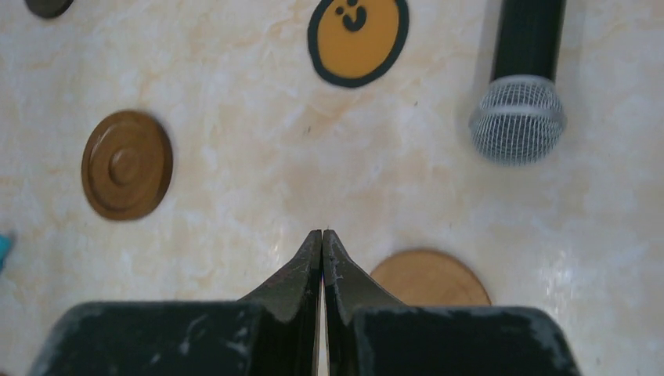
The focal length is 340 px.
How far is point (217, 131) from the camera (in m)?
0.304
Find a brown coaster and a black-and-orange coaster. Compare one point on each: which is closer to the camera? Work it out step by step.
Brown coaster: pixel (128, 154), depth ≈ 33.0 cm
Black-and-orange coaster: pixel (358, 27), depth ≈ 26.7 cm
Depths: 26.7 < 33.0
Closer: black-and-orange coaster
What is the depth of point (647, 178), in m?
0.200
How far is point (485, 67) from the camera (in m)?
0.234
